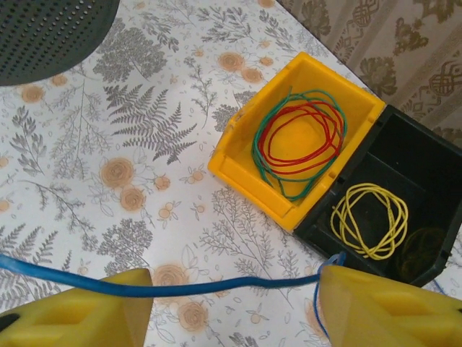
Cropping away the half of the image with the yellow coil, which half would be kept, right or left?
Left.
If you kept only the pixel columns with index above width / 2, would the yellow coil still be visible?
Yes.
